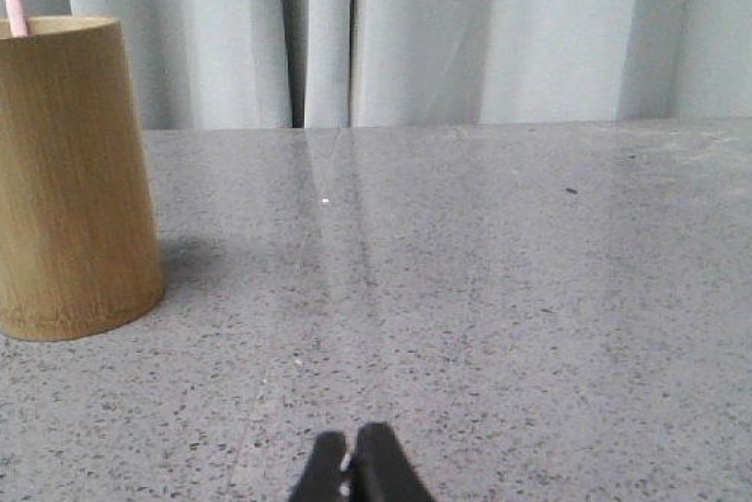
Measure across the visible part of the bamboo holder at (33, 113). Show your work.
Real size ≈ 12.5 cm
Edge pixels: (17, 37), (72, 337)
Apparent size = √((72 - 17)² + (337 - 37)²) = 305 px
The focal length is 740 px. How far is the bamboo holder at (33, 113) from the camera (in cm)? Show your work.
Depth = focal length · real size / apparent size = 740 · 12.5 / 305 = 30.3 cm
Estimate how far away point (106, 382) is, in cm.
29.7
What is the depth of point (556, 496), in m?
0.229
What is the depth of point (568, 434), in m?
0.257
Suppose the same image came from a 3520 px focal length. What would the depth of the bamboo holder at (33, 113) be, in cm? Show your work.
Depth = focal length · real size / apparent size = 3520 · 12.5 / 305 = 144.3 cm
